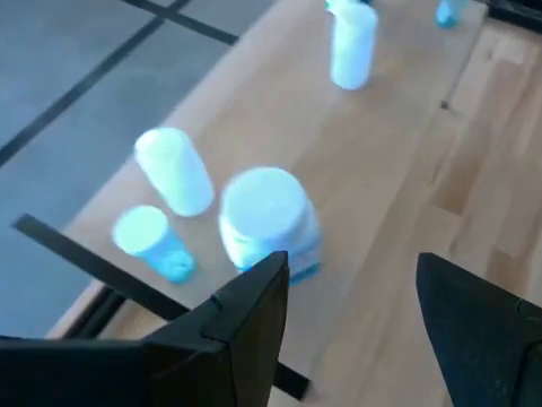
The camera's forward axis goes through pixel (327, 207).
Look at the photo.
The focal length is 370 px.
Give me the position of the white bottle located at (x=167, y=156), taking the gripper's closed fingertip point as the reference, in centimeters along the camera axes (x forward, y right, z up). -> (10.0, -10.2, 4.8)
